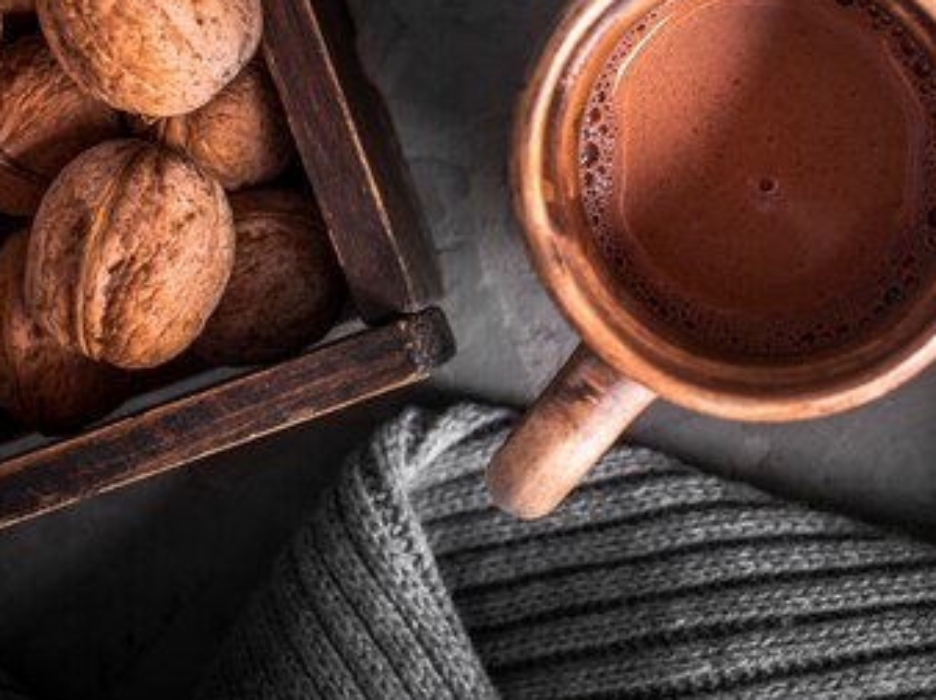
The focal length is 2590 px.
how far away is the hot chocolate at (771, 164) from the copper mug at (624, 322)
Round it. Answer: 2 inches
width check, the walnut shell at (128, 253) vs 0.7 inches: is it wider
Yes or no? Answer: yes
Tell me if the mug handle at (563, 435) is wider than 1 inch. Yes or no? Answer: no
